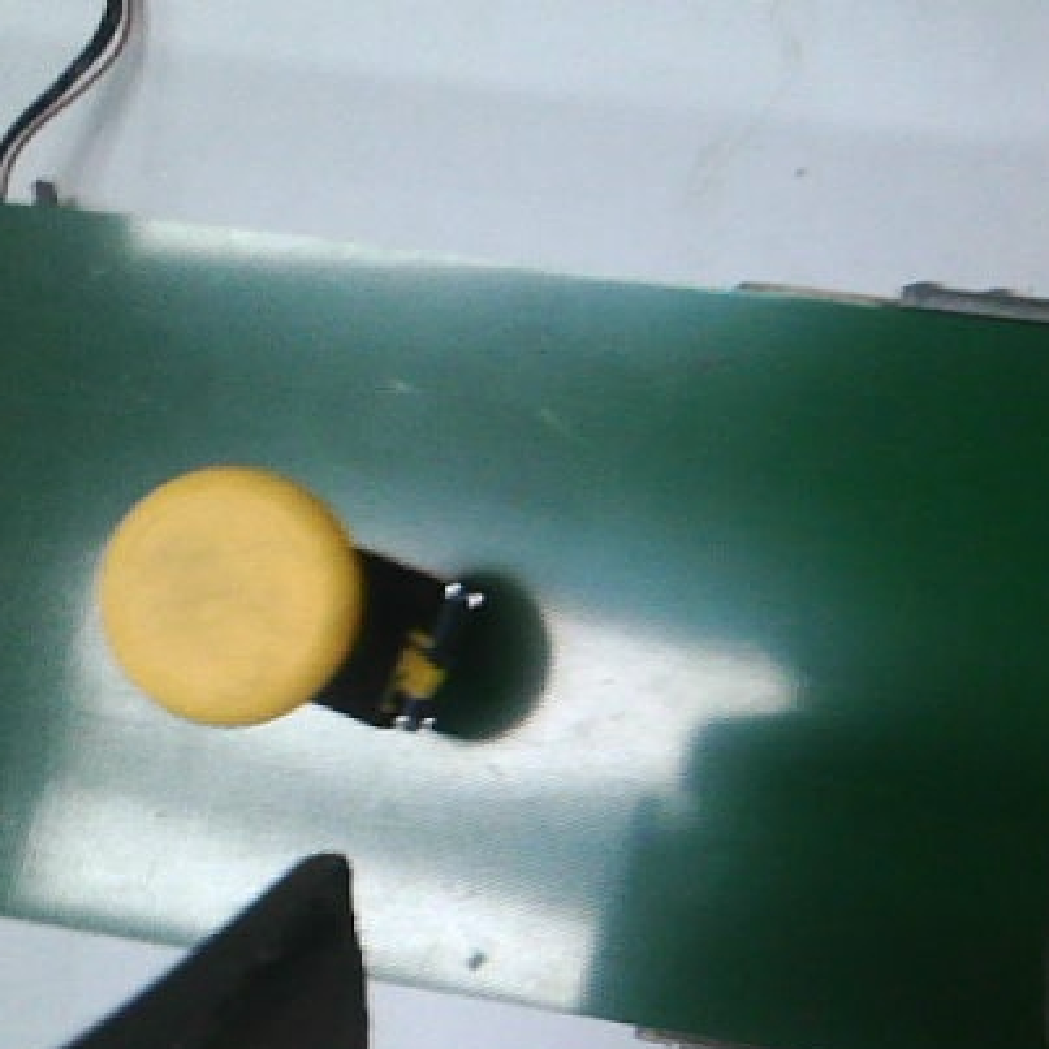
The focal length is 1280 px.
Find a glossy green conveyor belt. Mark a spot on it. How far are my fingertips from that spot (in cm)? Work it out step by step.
Where the fingertips would meet: at (731, 946), depth ≈ 11.7 cm
Glossy green conveyor belt: at (896, 584), depth ≈ 25.0 cm
Forward = object depth − fingertip depth = 25.0 − 11.7 = 13.3 cm
Right of the fingertips ≈ 3.6 cm
Down from the fingertips ≈ -3.4 cm
Total distance = √(forward² + right² + down²) = √(13.3² + 3.6² + (-3.4)²) = 14.2 cm
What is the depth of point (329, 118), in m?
0.35
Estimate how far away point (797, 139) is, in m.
0.34
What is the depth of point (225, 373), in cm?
26.3
